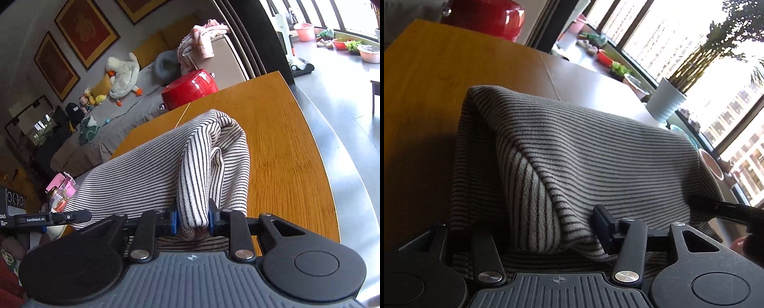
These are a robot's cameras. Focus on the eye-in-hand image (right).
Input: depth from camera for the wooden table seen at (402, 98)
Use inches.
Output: Approximately 7.2 inches.
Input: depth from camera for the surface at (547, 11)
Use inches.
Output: Approximately 39.9 inches.
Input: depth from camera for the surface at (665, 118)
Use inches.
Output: Approximately 78.9 inches.
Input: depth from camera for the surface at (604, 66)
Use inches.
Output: Approximately 105.9 inches.
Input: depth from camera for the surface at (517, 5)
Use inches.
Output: Approximately 23.7 inches.
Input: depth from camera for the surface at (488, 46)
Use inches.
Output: Approximately 13.8 inches.
